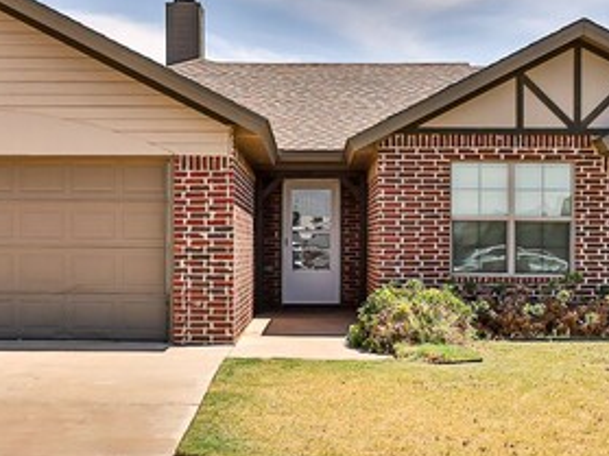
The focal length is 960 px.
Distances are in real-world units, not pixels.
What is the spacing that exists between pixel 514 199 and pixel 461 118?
1495 millimetres

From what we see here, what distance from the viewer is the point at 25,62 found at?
12.8 m

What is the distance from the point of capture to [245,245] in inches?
600

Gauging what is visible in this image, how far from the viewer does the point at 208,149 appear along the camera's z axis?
12.9 m

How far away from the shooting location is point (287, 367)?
10.8 metres

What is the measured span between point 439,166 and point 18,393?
25.9 ft

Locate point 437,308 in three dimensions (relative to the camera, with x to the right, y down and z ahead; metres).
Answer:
(1.82, 1.10, 13.34)

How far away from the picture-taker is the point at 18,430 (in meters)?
7.64

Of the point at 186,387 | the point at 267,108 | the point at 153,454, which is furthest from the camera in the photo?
the point at 267,108

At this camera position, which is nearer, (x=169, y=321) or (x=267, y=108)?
(x=169, y=321)

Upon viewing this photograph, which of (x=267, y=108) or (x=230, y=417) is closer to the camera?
(x=230, y=417)

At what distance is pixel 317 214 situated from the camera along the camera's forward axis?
18.6 meters

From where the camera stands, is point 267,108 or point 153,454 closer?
point 153,454

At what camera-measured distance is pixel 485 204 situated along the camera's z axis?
15.1m

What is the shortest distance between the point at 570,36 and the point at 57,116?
7617mm

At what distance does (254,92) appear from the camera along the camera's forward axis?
20449 millimetres

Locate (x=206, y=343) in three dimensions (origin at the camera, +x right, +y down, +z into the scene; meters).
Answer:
(-1.32, 1.54, 12.98)

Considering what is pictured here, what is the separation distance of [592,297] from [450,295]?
2.43 meters

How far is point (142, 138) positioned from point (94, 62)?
122cm

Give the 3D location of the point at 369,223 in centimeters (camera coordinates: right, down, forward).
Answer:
(112, -8, 1666)

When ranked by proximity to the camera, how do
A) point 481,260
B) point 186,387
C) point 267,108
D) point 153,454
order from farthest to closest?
point 267,108 → point 481,260 → point 186,387 → point 153,454

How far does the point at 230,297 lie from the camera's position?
12943mm

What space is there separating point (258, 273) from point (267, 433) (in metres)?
11.2
